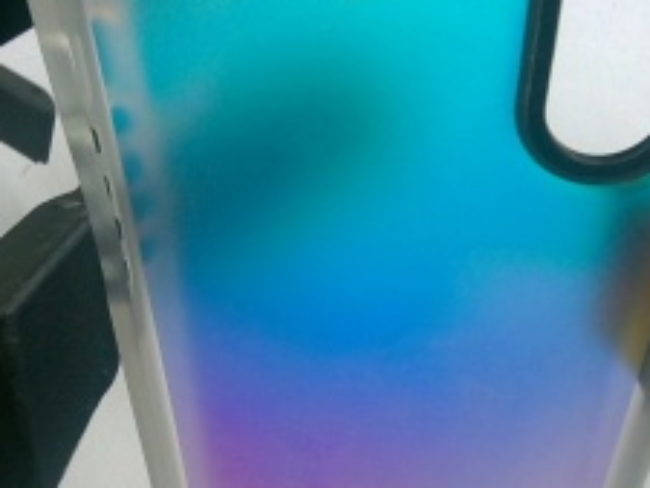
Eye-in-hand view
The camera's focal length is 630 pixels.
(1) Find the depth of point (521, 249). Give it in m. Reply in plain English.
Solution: Measured from the camera, point (521, 249) is 0.078 m away.
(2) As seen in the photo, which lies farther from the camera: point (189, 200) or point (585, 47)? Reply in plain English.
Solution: Of point (189, 200) and point (585, 47), the camera is farther from point (585, 47).
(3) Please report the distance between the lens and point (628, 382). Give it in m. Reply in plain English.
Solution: Relative to the camera, point (628, 382) sits at a depth of 0.087 m.
